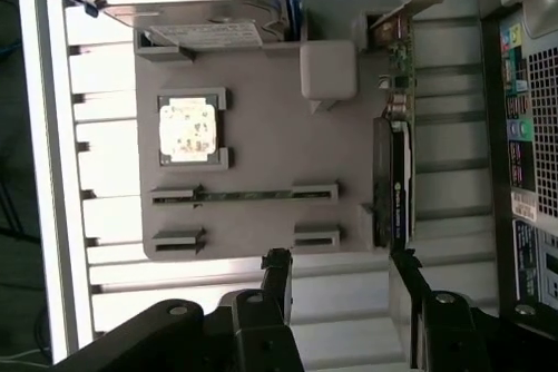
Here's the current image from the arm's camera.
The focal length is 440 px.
Is the square silver processor chip @ (187, 118) more than 10cm in width? Reply YES or NO.
NO
Please tell me the depth of the square silver processor chip @ (187, 118) as seen from the camera. In centimetres, please. No need to be exact. Digits only.
34
